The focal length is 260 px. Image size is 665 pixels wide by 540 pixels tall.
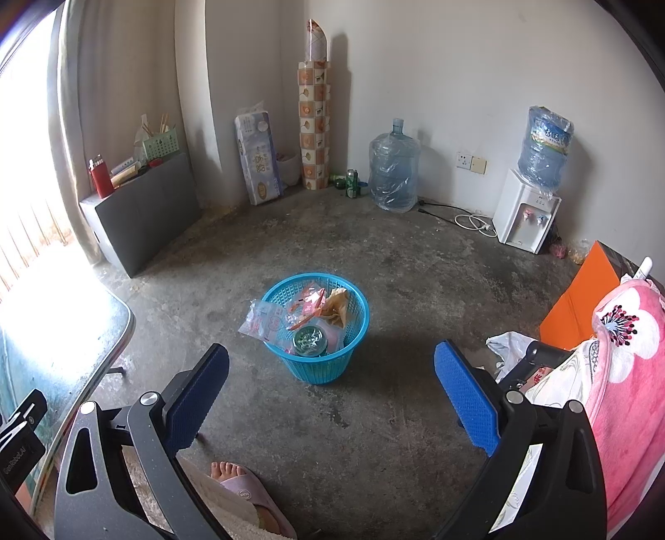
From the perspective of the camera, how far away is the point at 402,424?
560mm

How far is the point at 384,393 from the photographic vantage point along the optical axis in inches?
24.74

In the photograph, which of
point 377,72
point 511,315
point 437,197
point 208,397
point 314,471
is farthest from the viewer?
point 437,197

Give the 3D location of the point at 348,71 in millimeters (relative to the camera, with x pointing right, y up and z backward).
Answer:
(101, 1177, -1135)

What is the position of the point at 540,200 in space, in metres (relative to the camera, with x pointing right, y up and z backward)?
(1.026, 0.359, -0.897)

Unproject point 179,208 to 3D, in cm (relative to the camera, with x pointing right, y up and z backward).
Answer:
(-79.2, 34.7, -114.5)

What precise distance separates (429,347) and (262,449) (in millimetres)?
560

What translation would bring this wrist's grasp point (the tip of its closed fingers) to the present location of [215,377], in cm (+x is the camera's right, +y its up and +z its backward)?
(-5.1, -0.8, 3.3)

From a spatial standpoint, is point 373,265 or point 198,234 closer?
point 373,265

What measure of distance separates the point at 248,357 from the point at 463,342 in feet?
2.221

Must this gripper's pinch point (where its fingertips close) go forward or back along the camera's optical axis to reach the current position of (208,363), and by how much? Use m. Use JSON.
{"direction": "back", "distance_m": 0.036}

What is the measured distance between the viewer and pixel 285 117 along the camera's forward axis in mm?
1434

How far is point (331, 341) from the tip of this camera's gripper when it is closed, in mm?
415

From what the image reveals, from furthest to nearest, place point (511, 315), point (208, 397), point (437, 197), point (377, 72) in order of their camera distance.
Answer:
1. point (437, 197)
2. point (377, 72)
3. point (511, 315)
4. point (208, 397)

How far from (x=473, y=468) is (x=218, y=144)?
65.79 inches

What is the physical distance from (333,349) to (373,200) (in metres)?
1.084

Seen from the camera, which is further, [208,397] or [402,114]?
[402,114]

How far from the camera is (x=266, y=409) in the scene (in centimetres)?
59.5

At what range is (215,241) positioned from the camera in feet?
3.771

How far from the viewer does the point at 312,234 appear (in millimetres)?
1170

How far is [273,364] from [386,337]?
13.80 inches

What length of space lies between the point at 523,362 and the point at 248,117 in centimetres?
144.8

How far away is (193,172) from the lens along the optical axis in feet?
4.261

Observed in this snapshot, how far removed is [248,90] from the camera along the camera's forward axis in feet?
3.623

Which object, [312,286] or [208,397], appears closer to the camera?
[208,397]

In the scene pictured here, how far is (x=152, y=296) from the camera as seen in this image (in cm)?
88.3

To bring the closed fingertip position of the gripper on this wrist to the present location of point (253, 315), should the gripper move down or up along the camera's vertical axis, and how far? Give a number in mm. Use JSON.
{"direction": "down", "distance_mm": 51}
